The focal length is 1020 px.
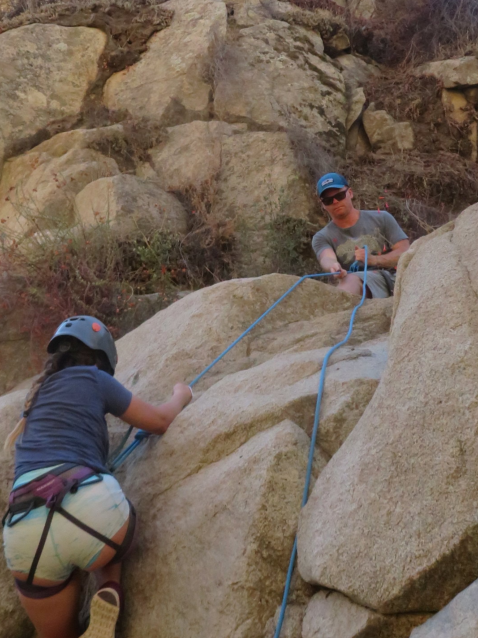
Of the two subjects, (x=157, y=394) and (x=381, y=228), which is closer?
(x=157, y=394)

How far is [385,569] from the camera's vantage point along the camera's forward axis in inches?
152

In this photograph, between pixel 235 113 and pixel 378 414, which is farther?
pixel 235 113

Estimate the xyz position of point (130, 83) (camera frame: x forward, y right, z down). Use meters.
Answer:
(10.87, -1.18, -2.56)

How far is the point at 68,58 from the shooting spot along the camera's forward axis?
10917 mm

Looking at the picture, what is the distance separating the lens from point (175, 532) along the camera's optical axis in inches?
186

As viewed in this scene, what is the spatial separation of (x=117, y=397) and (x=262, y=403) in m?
0.70

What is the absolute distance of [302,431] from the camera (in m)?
4.68

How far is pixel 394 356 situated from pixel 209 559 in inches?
46.4

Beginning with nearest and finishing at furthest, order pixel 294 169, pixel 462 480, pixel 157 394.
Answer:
pixel 462 480, pixel 157 394, pixel 294 169

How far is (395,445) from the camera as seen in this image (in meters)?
4.13

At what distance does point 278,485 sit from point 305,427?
1.20 feet

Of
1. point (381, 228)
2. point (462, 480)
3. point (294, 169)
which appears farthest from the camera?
point (294, 169)

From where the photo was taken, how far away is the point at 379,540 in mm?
3941

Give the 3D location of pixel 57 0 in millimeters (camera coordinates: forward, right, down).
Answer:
(11497, -2109, -3678)

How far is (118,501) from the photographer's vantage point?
180 inches

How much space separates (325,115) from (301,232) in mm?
2371

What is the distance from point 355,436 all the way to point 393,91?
782 centimetres

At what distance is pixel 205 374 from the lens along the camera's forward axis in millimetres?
5747

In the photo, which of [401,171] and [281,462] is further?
[401,171]

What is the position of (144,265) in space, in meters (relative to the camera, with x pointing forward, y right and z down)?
(8.42, -0.78, -0.45)

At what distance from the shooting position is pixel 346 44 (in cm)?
1222

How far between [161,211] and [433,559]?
5648mm
